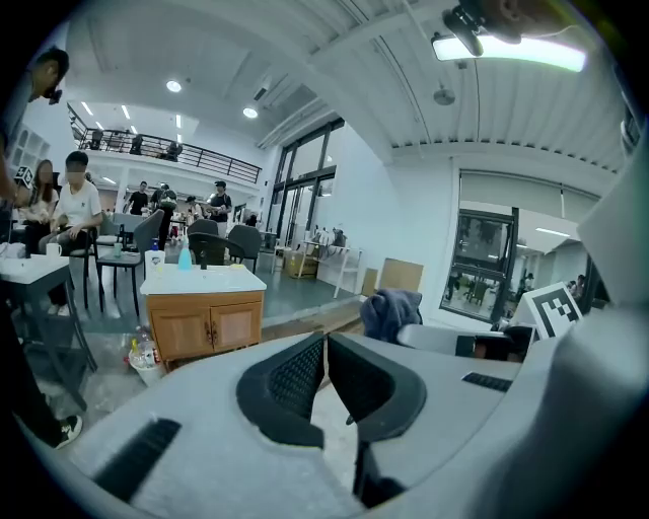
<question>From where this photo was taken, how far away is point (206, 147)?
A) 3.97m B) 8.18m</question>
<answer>A</answer>
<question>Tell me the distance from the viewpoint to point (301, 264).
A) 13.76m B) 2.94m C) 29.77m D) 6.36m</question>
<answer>B</answer>
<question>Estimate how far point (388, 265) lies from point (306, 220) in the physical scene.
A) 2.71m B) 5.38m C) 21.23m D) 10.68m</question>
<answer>A</answer>
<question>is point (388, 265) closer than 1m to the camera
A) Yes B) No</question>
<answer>B</answer>
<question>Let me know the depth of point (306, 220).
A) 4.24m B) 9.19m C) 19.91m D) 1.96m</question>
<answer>A</answer>
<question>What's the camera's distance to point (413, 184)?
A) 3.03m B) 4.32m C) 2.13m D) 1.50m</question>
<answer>C</answer>
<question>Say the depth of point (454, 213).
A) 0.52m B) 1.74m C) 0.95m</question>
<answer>B</answer>
